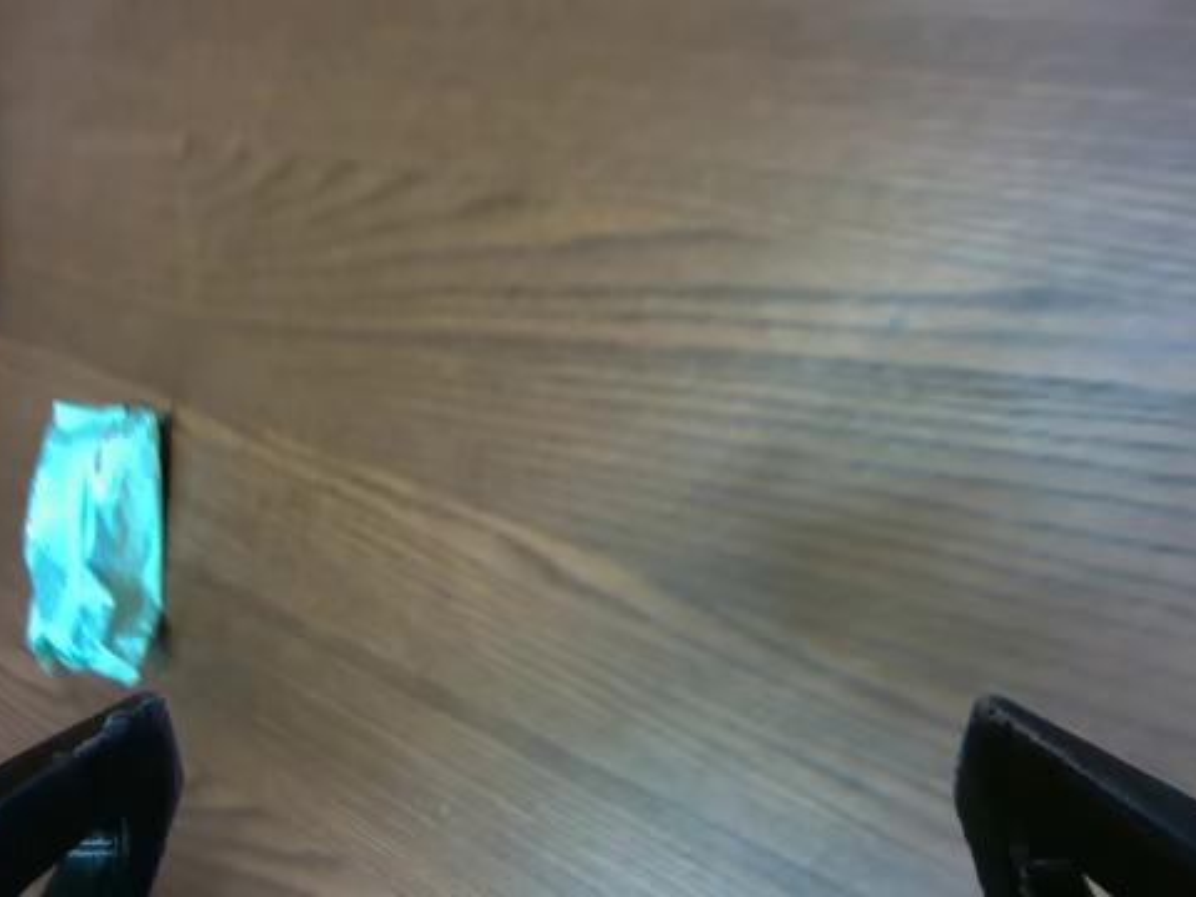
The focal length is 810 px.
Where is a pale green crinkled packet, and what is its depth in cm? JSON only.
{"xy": [98, 531], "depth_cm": 36.1}
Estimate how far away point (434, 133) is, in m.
0.32
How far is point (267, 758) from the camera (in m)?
0.35
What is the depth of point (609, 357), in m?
0.28
